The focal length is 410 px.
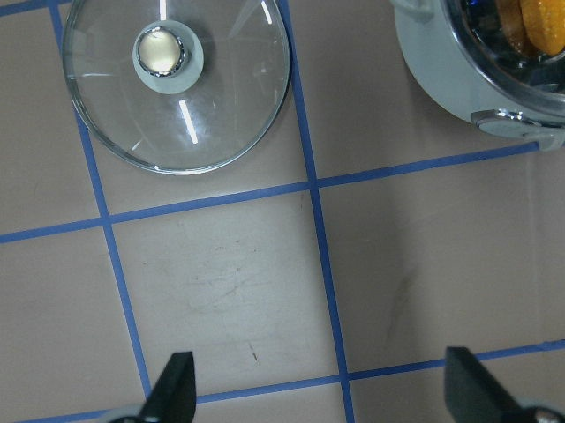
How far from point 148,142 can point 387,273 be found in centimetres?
30.8

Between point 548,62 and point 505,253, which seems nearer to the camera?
point 548,62

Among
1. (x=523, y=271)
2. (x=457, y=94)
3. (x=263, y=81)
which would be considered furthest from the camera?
(x=523, y=271)

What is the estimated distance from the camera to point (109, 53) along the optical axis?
1.429 feet

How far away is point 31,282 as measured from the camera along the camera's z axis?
48.1cm

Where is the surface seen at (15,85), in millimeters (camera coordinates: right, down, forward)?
(-296, -138, 443)

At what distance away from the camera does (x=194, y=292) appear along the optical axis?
0.48 metres

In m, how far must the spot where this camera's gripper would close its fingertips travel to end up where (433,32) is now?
0.28

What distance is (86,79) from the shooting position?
440 millimetres

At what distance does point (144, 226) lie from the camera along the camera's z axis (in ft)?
1.53

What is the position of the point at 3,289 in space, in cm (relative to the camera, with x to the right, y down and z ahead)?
(-33.6, 9.4, 48.3)

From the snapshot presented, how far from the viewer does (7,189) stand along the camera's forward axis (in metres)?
0.46

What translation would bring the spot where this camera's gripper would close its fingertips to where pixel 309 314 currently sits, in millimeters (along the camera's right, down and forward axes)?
(15, 64, 322)

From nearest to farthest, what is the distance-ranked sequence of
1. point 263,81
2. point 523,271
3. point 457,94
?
point 457,94 → point 263,81 → point 523,271

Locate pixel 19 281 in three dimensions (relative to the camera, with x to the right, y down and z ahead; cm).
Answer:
(-31.5, 8.4, 48.1)

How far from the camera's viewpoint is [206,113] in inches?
17.50

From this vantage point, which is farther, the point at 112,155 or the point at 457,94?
the point at 112,155

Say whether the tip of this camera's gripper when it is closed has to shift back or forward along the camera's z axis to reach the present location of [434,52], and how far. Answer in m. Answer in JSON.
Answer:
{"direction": "forward", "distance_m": 0.180}

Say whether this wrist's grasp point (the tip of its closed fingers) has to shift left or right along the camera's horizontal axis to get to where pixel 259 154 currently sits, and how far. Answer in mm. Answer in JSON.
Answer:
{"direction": "left", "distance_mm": 42}

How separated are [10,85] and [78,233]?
0.579 feet

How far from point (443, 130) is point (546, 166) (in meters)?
0.12

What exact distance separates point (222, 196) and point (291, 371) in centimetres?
22.9

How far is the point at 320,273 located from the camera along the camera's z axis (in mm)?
474

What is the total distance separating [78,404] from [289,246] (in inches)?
13.14

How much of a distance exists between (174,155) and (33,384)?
34.0 cm

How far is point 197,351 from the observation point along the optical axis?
0.49 meters

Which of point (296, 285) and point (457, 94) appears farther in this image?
point (296, 285)
